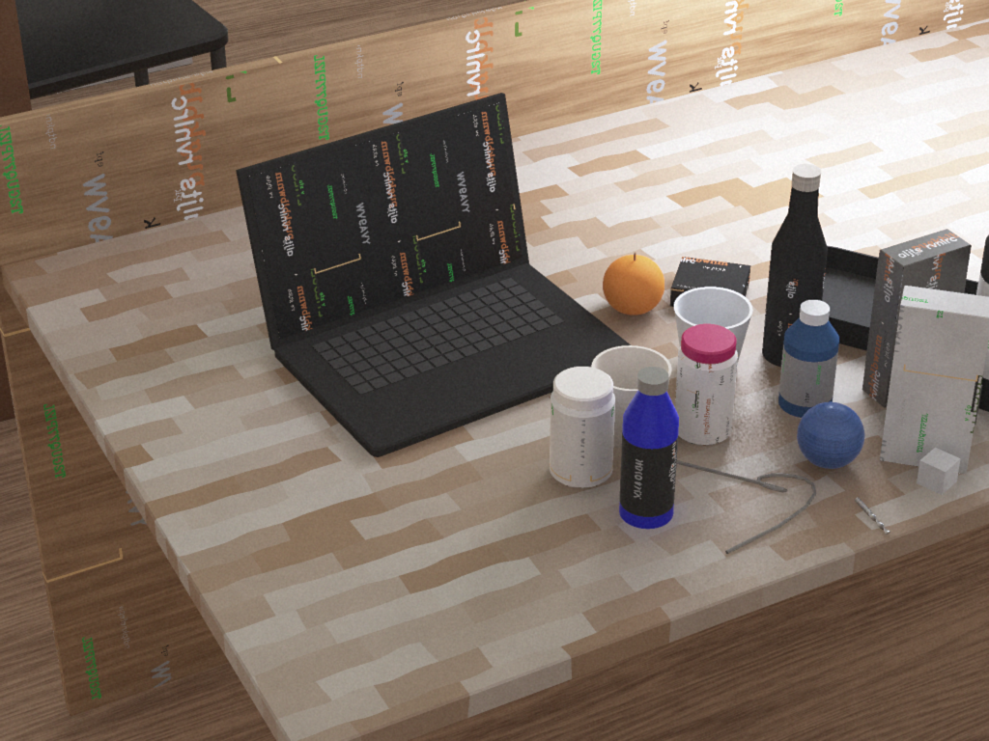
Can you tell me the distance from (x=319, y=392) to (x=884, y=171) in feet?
2.808

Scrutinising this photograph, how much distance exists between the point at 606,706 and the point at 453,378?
2.694 ft

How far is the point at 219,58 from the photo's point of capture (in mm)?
3562

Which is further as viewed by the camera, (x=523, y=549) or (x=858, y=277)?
(x=858, y=277)

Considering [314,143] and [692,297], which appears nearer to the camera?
[692,297]

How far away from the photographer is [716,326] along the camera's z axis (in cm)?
201.9

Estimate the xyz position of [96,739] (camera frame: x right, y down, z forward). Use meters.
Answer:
(-0.552, 0.512, 2.727)

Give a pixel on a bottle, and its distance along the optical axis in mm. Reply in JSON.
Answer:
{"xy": [808, 360], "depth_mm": 2047}

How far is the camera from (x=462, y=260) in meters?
2.278

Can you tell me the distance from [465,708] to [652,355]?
47.3 cm

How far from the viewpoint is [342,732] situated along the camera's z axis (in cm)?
170.9

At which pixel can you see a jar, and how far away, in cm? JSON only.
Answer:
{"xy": [581, 427], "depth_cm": 194.0}

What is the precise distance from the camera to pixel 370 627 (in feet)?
5.972

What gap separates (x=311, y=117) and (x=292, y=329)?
37.7cm

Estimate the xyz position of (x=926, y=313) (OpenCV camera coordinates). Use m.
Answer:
(0.421, -0.056, 1.915)

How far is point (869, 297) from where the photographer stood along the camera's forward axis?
2.279 m

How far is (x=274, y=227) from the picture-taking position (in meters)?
2.141

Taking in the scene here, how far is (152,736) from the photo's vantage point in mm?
2732
